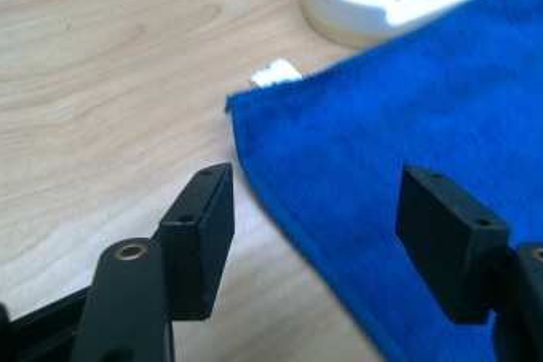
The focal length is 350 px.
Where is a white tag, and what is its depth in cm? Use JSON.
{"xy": [277, 72], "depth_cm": 16.6}
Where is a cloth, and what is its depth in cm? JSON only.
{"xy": [455, 123], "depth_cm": 15.3}
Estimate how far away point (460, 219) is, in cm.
7.1
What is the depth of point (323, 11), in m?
0.173
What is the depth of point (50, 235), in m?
0.123
